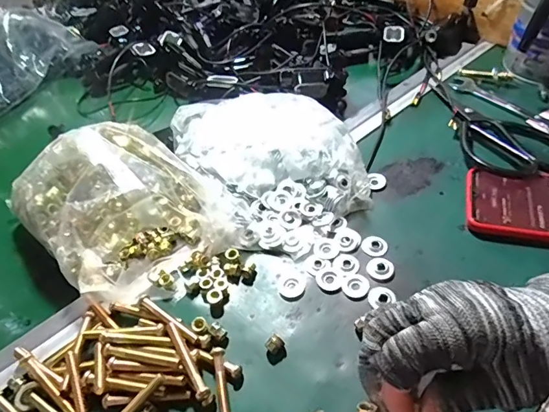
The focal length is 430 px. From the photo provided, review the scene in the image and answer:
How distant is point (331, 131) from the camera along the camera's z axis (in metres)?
0.421

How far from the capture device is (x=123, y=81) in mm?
655

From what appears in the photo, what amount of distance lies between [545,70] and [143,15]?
58.6 cm

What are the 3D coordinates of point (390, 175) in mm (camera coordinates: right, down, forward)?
(120, -32, 441)

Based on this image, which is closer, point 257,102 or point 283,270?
point 283,270

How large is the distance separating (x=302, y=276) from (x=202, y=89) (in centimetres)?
30.1

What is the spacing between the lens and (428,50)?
0.601 m

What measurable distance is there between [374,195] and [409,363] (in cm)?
24.4

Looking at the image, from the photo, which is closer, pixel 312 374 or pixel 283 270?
pixel 312 374

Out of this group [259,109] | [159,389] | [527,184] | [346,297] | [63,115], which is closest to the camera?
[159,389]

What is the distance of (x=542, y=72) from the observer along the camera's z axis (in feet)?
1.659

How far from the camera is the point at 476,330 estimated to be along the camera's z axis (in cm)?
19.3

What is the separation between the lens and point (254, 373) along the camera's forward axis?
0.318m

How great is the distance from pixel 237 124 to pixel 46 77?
1.306ft

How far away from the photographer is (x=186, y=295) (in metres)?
0.363

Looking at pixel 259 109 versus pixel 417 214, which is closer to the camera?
pixel 417 214

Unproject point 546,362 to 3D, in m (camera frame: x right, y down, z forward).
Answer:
(0.126, 0.072, 0.197)

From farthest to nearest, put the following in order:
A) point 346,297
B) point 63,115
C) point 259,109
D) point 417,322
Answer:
point 63,115, point 259,109, point 346,297, point 417,322

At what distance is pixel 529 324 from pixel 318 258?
0.195m

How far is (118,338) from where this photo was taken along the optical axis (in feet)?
1.060

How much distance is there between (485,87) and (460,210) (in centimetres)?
21.3

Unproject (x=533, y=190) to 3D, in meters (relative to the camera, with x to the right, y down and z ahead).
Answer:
(0.236, -0.014, 0.388)

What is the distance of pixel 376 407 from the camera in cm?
21.5
